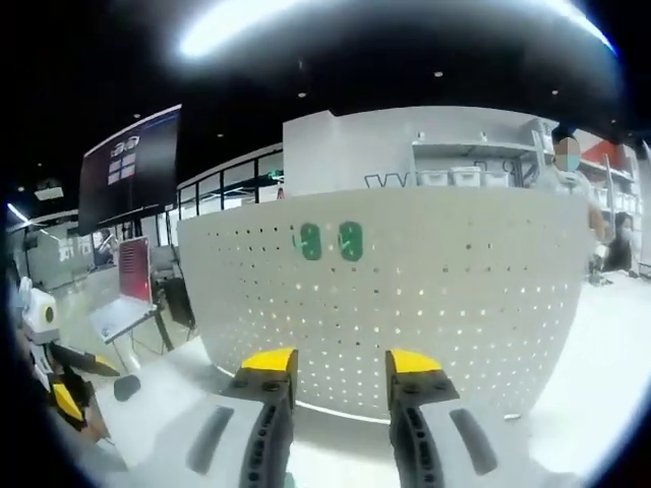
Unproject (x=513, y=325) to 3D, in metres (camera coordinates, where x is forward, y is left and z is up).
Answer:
(0.189, -0.215, -0.094)

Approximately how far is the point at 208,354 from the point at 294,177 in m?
2.72

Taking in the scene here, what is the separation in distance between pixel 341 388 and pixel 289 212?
27.6cm

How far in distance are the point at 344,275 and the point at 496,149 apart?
2.50 metres

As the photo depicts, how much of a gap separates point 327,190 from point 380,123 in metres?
1.18

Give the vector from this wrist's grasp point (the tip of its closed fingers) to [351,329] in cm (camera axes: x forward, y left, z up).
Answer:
(13.5, -0.5, -4.7)

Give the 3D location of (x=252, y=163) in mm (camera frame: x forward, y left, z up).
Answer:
(3827, 1729, 1742)

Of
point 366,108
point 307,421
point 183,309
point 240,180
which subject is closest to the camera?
point 307,421

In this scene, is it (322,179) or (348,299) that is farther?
(322,179)

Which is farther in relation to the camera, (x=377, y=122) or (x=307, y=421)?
(x=377, y=122)

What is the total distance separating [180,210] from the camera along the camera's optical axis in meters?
4.82

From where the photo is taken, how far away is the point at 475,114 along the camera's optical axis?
6.549ft

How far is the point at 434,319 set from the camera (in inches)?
8.81

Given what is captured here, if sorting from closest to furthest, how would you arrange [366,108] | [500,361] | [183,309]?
[500,361], [183,309], [366,108]

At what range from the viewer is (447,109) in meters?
2.12

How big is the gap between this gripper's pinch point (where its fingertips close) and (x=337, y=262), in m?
0.13

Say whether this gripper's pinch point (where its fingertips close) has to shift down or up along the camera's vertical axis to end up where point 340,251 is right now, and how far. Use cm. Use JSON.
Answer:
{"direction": "up", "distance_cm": 5.3}

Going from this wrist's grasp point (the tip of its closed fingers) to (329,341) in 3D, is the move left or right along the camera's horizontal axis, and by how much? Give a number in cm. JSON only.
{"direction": "left", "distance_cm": 2.5}

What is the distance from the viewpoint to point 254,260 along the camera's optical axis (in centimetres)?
29.7

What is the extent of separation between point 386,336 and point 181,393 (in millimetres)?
473

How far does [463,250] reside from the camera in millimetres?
201

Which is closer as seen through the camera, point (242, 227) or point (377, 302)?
point (377, 302)

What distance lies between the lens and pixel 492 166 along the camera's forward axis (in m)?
2.05

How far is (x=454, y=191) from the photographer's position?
0.640ft

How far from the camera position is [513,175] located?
1.97 m

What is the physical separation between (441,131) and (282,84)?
203.7 cm

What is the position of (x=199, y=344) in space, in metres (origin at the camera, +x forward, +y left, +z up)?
(0.525, 0.437, -0.296)
